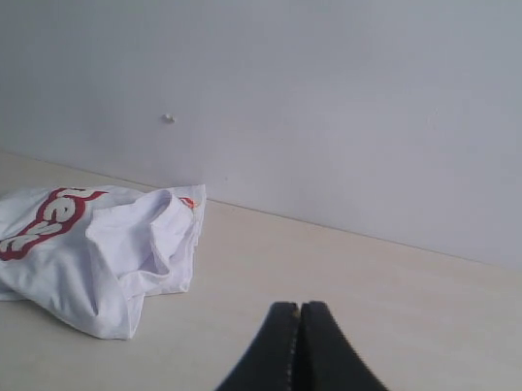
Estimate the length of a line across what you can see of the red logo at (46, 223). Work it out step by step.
True size ≈ 12.4 cm
Endpoints: (6, 260), (84, 189)
Size in the image = √((84 − 6)² + (260 − 189)²) = 105 px
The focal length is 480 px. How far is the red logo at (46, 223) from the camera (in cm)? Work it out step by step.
Depth = focal length × true size ÷ size in the image = 480 × 12.4 ÷ 105 = 56.7 cm
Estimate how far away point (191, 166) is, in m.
0.726
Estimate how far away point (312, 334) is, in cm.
9.7
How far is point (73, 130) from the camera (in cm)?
78.3
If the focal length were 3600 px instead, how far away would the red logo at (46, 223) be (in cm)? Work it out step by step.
Depth = focal length × true size ÷ size in the image = 3600 × 12.4 ÷ 105 = 425.1 cm
